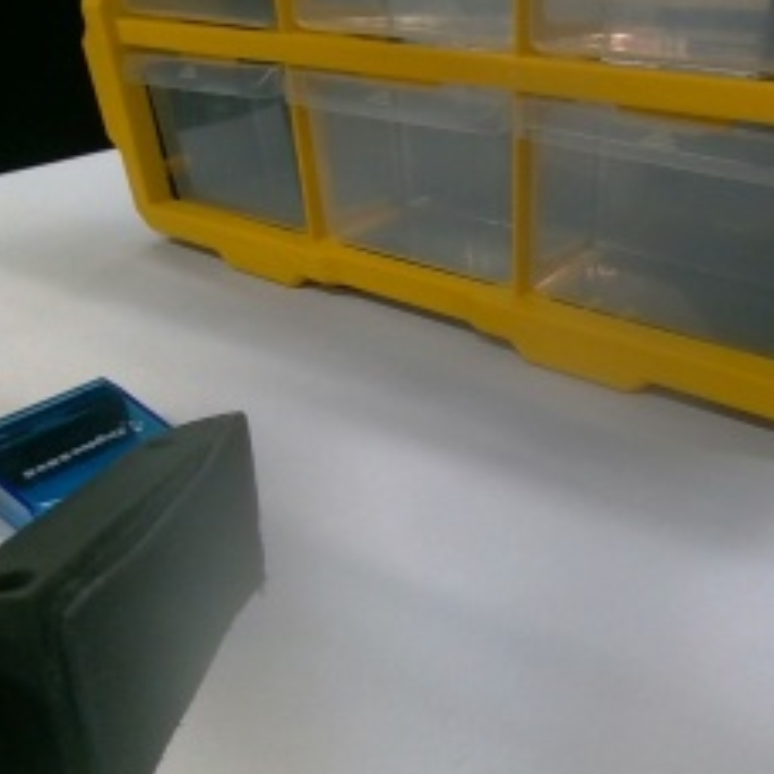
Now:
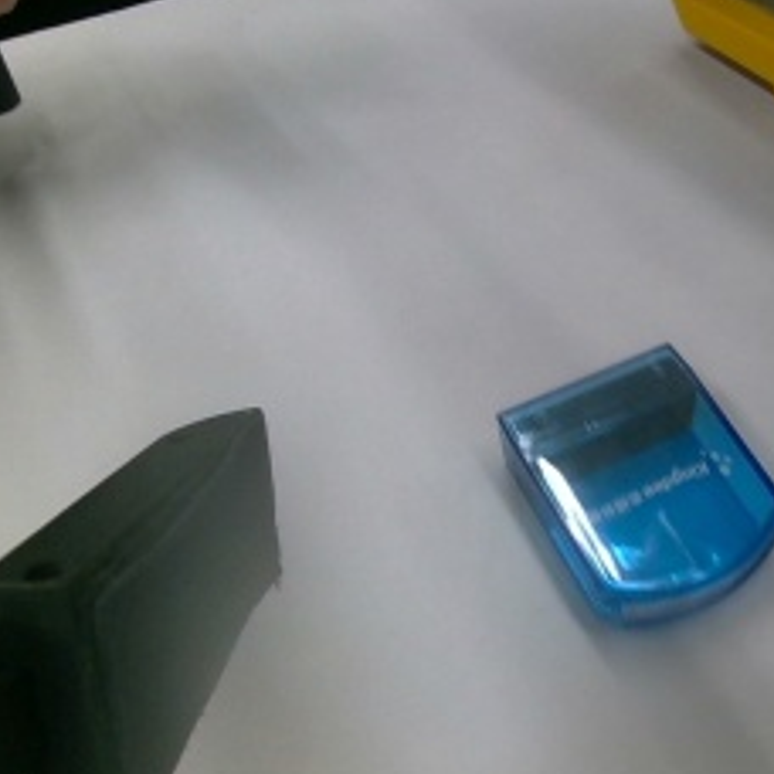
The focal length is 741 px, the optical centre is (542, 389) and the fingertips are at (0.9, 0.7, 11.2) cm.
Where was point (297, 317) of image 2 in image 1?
out of view
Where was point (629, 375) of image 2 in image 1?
[70, 398]
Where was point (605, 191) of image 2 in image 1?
[81, 328]
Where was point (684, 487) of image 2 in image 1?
[104, 444]
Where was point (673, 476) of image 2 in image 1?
[97, 439]
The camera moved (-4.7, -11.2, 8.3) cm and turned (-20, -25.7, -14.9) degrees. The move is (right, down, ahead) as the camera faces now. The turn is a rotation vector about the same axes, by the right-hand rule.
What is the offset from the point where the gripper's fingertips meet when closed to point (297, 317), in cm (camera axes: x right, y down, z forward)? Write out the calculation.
Same point in image 1: out of view, so can't triangulate
Depth by eye ≈ 23.9 cm
Right of the camera = (x - centre x) · depth / focal length = (297 - 542) · 23.9 / 741 = -7.9 cm
Down from the camera = (y - centre y) · depth / focal length = (317 - 389) · 23.9 / 741 = -2.3 cm
Offset = (right, down, depth) - fingertips = (-7.9, -2.3, 23.9) - (0.9, 0.7, 11.2) = (-8.8, -3.0, 12.7) cm
Would closing now pinch that exact spot? no
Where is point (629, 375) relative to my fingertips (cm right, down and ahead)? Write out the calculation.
Same point in image 1: (70, 398)
Lens distortion: small
Without the rotation = (70, 398) rotated by (20, 25.7, 14.9) degrees = (479, 74)
Disparity in y = 74 - 375 = -301 px
Pixels from centre = 74 - 389 = -315 px
Depth = (focal length · move down - pixels from centre · move ahead) / disparity = (741 · (-11.2) - (-315) · 8.3) / (-301) = (-8299.2 - (-2614.5)) / (-301) = -5684.7 / (-301) = 18.9 cm
Right of the camera = (x - centre x) · depth / focal length = (629 - 542) · 18.9 / 741 = 2.2 cm
Down from the camera = (y - centre y) · depth / focal length = (375 - 389) · 18.9 / 741 = -0.4 cm
Offset = (right, down, depth) - fingertips = (2.2, -0.4, 18.9) - (0.9, 0.7, 11.2) = (1.3, -1.1, 7.7) cm
Would closing now pinch that exact spot? no
